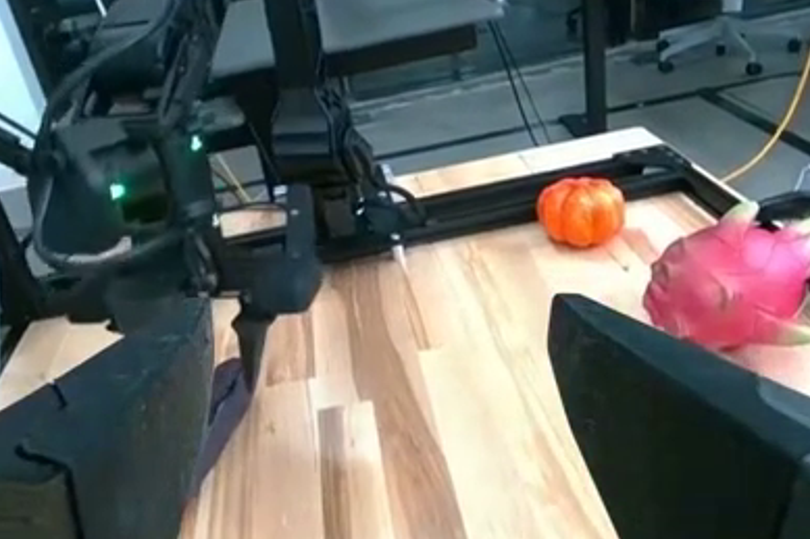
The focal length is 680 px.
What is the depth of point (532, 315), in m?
0.58
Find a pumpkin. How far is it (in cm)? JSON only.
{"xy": [579, 202], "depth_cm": 64.3}
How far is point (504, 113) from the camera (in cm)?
330.9
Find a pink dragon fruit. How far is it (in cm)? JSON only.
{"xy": [723, 298], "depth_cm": 45.9}
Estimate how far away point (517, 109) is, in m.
3.33
